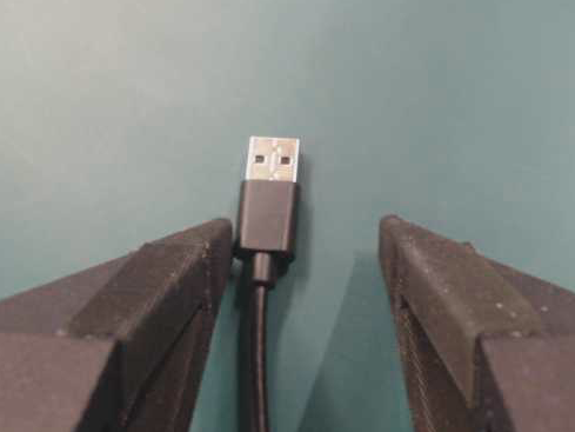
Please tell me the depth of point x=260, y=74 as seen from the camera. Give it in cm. Approximately 16.8 cm.
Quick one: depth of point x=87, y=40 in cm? Estimated at 16.5 cm.
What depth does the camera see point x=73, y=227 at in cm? Its depth is about 15.6 cm.
